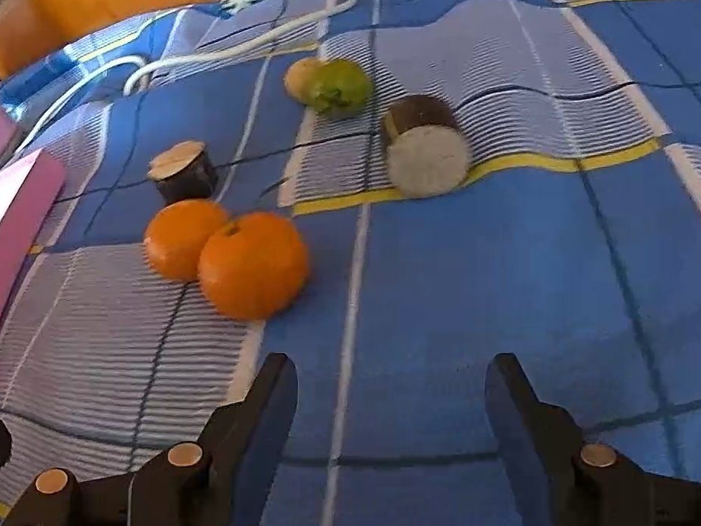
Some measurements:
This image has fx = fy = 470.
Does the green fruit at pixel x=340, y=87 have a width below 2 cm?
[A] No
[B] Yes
[A]
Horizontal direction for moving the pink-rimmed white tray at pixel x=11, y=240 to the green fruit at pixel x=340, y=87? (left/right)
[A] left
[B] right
[B]
